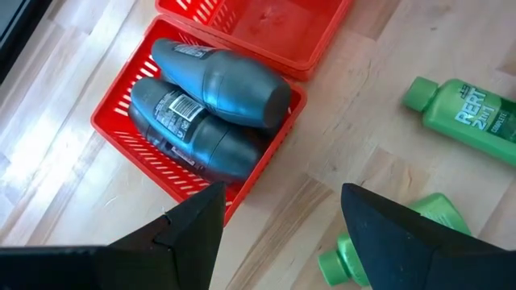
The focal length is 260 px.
Panning which way, right or left, would be sensible if you want the green bottle located at (467,121) centred in the shot?
right
Suppose two copies of the green bottle located at (467,121) slid sideways at the same speed in opposite directions. Which way, right or left, is the one that exits the photo last going?
left
